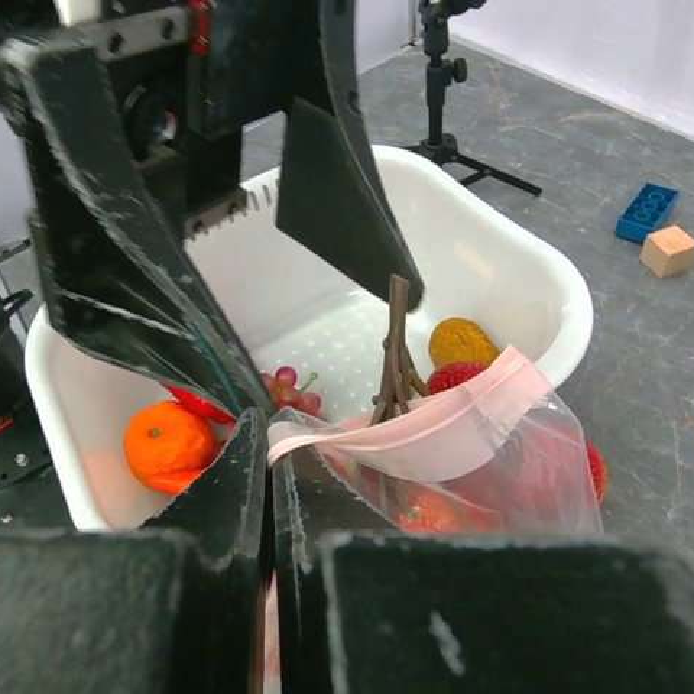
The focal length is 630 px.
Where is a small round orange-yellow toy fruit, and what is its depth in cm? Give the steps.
Position in the image: (461, 343)
Edge pixels: (429, 343), (492, 341)
Size in the image = √((492 − 429)² + (343 − 341)²) = 63 px
True size ≈ 4.7 cm
Depth = focal length × true size ÷ size in the image = 630 × 4.7 ÷ 63 = 47.0 cm
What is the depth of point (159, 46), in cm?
19.0
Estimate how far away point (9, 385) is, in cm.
57.1
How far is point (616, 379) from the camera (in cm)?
50.3
